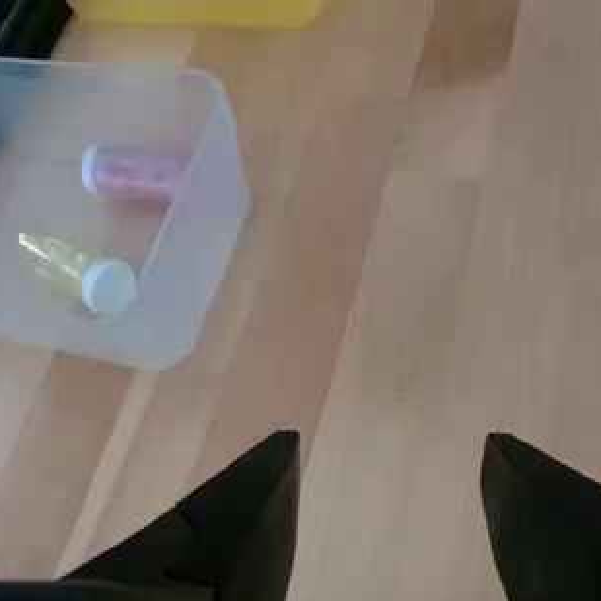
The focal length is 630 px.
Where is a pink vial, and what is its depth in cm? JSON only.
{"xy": [125, 174], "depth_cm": 32.7}
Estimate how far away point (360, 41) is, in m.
0.363
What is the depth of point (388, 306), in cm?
29.0
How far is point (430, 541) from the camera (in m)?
0.246
